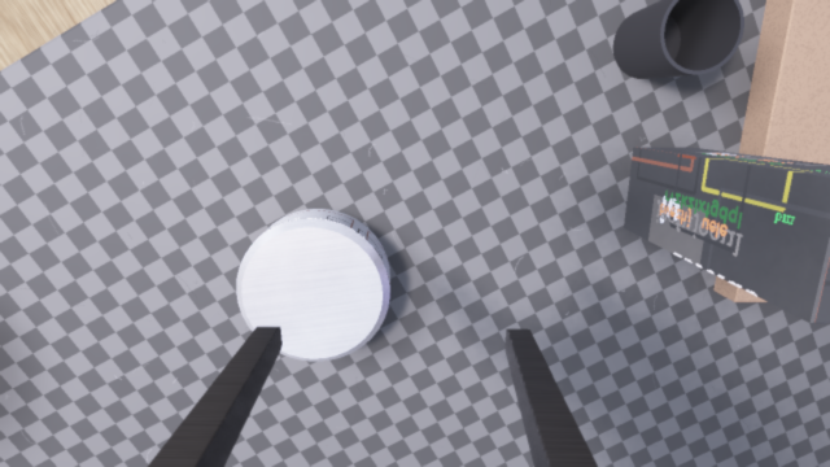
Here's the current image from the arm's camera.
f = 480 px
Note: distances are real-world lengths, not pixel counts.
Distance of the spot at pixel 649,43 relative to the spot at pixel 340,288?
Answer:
20.0 centimetres.
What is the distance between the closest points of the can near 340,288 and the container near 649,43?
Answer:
17.0 centimetres.
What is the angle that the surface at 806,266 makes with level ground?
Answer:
90°.
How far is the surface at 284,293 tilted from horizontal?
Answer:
0°.
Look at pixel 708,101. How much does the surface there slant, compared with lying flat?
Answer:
0°.
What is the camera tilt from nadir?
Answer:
15°.
